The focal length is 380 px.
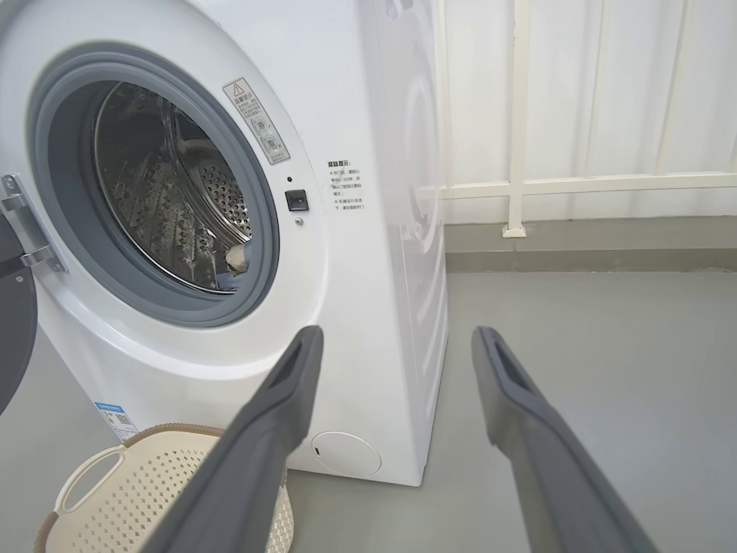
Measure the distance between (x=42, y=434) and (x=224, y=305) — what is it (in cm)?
70.1

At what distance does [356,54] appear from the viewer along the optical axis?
0.970 feet

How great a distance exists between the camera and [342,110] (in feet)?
1.049

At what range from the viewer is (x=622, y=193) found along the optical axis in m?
1.114

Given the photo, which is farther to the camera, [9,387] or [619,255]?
[619,255]

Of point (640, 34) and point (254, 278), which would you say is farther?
point (640, 34)

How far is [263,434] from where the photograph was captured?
69mm

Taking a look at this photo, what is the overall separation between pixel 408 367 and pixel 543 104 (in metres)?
0.909

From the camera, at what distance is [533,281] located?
3.408ft

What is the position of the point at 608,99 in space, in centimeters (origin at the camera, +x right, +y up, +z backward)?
(64.3, 47.5, -96.3)

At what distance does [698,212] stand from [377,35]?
126.6 cm

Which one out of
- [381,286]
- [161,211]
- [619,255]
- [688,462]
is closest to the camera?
[381,286]

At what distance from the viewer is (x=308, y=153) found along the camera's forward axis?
1.138ft

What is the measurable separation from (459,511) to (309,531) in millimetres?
220

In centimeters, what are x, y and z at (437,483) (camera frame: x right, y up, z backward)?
(10.6, -31.9, -57.3)

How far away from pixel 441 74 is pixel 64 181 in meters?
0.900

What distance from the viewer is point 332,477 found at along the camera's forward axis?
613 millimetres

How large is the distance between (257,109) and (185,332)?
1.122ft

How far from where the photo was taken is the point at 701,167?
3.220 ft

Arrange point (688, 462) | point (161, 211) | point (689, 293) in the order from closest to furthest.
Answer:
point (688, 462) < point (161, 211) < point (689, 293)

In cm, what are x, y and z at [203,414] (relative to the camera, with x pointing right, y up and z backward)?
(-25.7, -21.6, -59.7)

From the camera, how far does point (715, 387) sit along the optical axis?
0.624m

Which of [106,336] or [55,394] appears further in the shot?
[55,394]
